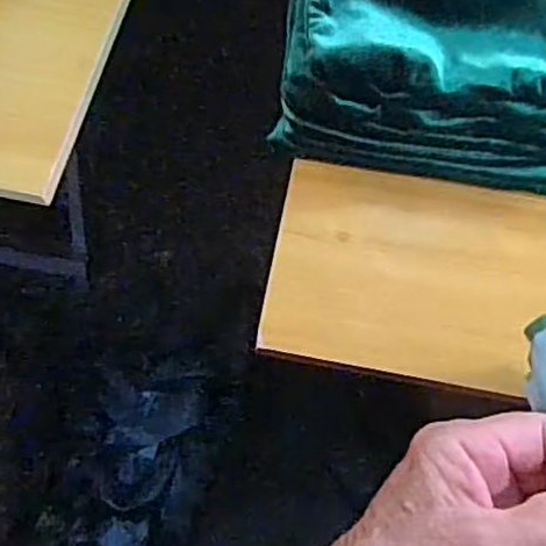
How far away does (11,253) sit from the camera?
93.1 cm

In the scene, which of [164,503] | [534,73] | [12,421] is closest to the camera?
[534,73]

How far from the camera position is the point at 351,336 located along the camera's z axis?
41.1 centimetres

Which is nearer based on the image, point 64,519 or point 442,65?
point 442,65

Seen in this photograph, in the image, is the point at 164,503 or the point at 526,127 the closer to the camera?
the point at 526,127

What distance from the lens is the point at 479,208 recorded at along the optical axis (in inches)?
17.70

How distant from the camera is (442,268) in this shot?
43.5 centimetres

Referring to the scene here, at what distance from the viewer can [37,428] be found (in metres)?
0.874

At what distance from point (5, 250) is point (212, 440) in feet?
1.158

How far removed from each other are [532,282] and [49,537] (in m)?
0.616

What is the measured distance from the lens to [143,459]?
0.818 m

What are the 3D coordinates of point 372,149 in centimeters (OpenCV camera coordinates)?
(6.0, -7.5, 45.3)

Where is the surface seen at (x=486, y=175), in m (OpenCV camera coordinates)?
(0.128, -0.059, 0.452)

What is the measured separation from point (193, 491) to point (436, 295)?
456 millimetres

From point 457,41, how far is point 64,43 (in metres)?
0.233

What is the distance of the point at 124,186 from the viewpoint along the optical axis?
896 millimetres

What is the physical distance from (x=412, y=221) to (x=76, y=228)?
1.785 feet

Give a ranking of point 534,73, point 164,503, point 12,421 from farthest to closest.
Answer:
point 12,421 > point 164,503 > point 534,73

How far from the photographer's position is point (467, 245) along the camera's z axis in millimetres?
441

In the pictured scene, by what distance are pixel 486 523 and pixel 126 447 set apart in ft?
1.976

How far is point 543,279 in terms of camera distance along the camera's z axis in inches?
16.84

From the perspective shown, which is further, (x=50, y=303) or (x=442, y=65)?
(x=50, y=303)

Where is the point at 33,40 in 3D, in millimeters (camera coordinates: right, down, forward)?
(-147, -143, 454)
